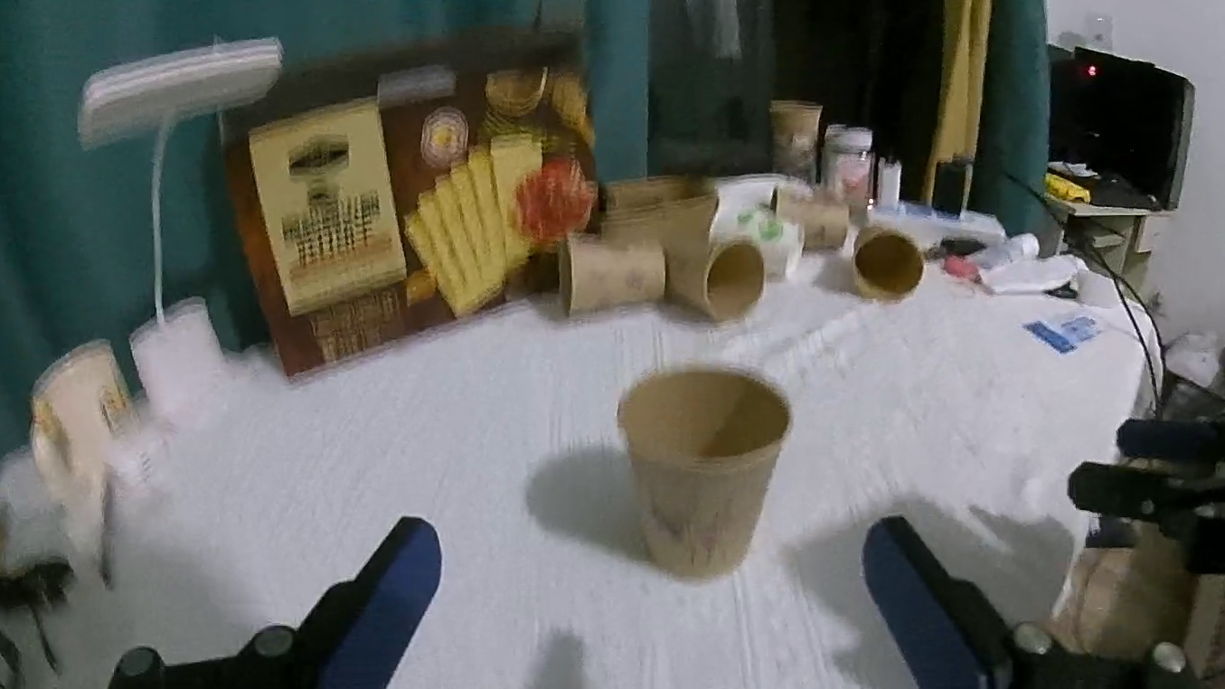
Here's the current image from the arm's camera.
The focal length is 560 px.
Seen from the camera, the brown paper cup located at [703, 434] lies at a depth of 27cm.
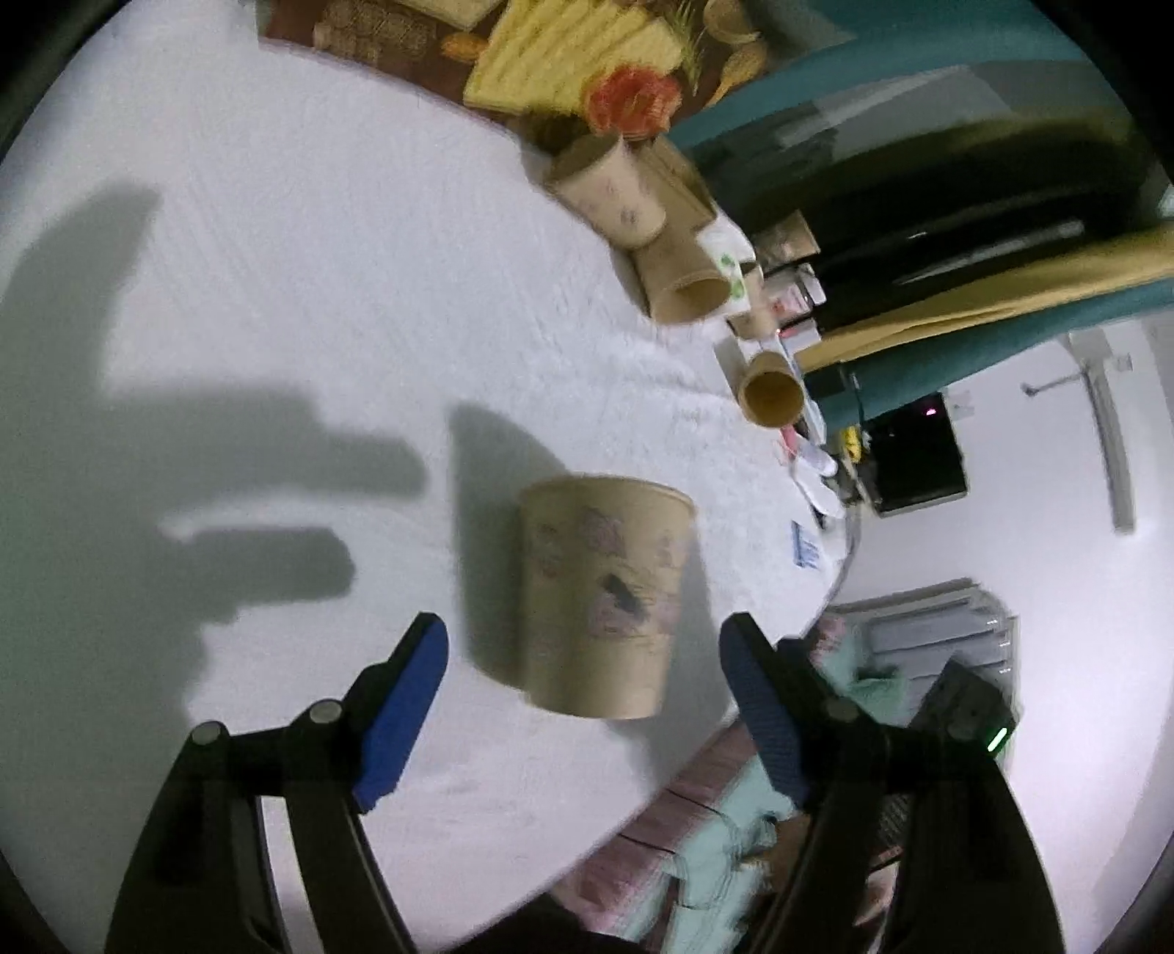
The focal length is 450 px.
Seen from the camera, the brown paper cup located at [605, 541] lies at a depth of 15cm.
